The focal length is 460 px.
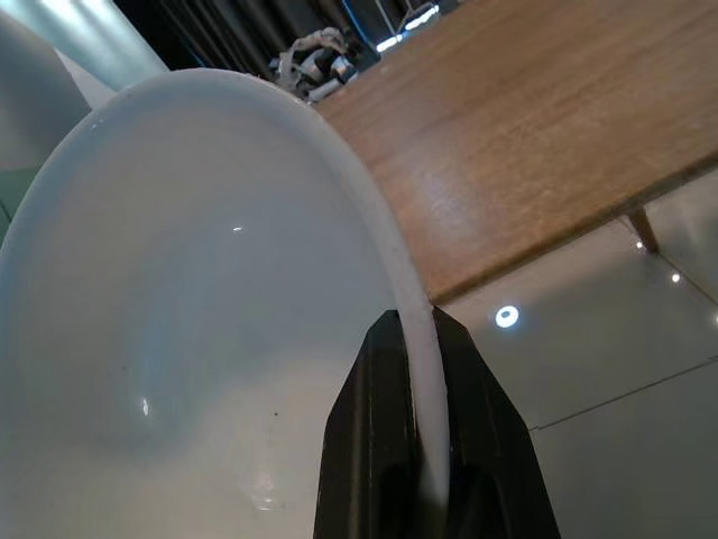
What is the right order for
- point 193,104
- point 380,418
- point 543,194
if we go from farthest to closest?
point 543,194 → point 193,104 → point 380,418

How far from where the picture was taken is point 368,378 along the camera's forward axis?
0.07m

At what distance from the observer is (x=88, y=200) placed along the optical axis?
5.28 inches

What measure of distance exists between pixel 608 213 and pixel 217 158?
0.21 meters

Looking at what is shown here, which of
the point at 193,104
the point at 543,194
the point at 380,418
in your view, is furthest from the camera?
the point at 543,194

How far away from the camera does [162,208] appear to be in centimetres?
13.7

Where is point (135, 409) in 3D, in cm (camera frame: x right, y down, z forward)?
(-7.3, 4.7, 14.7)

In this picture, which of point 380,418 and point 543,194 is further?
point 543,194

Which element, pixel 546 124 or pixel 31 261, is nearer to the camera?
pixel 31 261

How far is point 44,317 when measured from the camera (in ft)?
0.48

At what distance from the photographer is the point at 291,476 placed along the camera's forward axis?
12.6cm

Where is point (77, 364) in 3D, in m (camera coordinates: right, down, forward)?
(-0.092, 0.033, 0.148)

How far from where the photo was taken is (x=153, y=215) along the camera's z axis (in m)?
0.14

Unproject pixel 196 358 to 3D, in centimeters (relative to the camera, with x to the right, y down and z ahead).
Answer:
(-5.1, 3.0, 14.3)

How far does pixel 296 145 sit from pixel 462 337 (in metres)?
0.05

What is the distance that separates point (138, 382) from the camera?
149 millimetres

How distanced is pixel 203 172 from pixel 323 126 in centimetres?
5.4

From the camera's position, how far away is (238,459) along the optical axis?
134 mm

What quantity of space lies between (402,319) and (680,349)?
947 millimetres

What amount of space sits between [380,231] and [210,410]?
95 mm

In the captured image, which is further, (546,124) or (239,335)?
(546,124)

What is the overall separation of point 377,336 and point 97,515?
0.388 ft

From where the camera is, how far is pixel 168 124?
117mm
